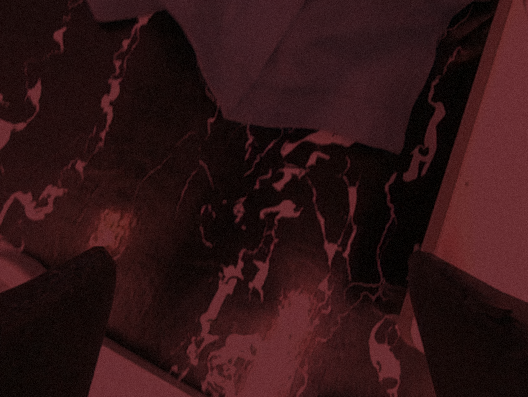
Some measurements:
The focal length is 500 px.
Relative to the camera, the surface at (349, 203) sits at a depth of 0.29 meters.
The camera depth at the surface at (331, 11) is 0.27 meters.
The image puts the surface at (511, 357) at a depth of 0.09 meters.
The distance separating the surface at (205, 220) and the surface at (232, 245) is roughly 0.02 meters.
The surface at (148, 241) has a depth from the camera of 0.27 meters.
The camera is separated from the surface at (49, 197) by 0.27 meters.
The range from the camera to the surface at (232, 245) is 0.28 meters.
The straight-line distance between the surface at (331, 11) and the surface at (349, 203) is 0.11 meters.
